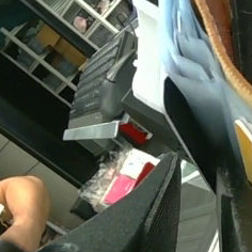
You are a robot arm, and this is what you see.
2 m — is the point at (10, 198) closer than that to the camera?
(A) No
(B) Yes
B

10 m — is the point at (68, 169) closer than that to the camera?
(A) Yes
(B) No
A

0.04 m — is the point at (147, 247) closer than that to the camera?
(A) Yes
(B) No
B

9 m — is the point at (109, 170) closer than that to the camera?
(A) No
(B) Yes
B

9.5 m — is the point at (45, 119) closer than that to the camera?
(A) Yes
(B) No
A

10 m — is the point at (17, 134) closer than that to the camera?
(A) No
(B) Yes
B

